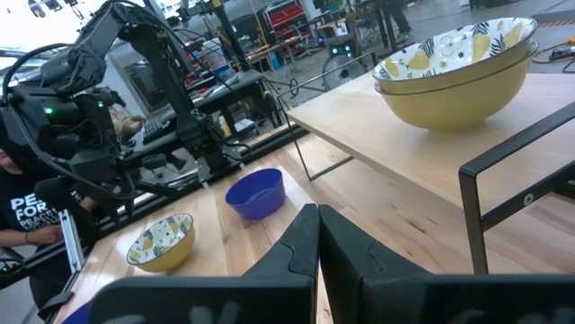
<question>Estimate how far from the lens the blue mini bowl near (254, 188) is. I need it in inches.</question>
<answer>That's 24.4 in.</answer>
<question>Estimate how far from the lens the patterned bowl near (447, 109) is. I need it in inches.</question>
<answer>That's 8.5 in.</answer>
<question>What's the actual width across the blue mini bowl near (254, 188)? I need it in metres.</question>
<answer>That'd be about 0.100 m.</answer>
